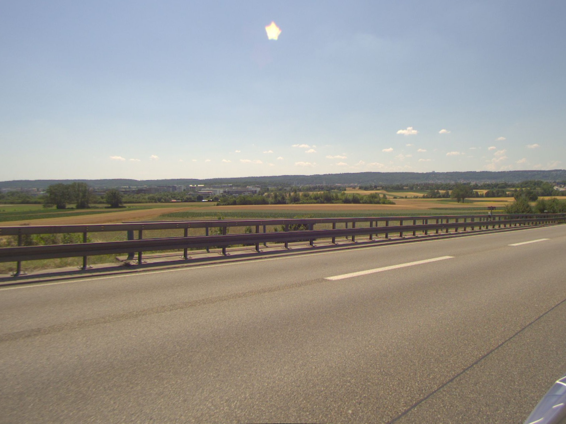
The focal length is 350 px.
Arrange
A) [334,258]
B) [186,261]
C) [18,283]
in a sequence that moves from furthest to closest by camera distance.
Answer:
[334,258] → [186,261] → [18,283]

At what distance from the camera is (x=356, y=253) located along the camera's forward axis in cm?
1216

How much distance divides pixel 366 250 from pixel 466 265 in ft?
13.4

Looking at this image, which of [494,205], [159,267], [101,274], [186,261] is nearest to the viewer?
[101,274]

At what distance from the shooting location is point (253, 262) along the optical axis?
401 inches

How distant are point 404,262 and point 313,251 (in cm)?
354

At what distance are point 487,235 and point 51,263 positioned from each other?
2133 centimetres

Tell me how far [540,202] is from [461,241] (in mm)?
44610

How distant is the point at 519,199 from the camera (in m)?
44.6

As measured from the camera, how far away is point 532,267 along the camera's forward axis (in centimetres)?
918

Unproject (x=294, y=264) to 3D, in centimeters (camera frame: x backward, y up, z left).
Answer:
(-973, -141, -32)

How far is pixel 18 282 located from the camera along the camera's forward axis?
726 cm

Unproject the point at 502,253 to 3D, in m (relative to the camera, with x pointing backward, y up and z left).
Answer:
(-12.04, -1.39, -7.54)

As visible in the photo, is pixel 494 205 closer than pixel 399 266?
No

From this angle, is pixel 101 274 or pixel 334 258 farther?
pixel 334 258

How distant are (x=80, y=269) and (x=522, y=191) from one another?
1988 inches

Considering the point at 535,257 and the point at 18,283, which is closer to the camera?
the point at 18,283

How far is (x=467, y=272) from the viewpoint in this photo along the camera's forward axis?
8561mm

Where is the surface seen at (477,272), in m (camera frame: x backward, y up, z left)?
(-8.41, -1.41, -4.66)

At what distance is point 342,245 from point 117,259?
8.26 metres

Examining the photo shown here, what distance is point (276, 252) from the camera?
1206cm

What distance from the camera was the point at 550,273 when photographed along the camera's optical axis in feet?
27.2

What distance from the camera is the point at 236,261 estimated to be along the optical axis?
1040 cm
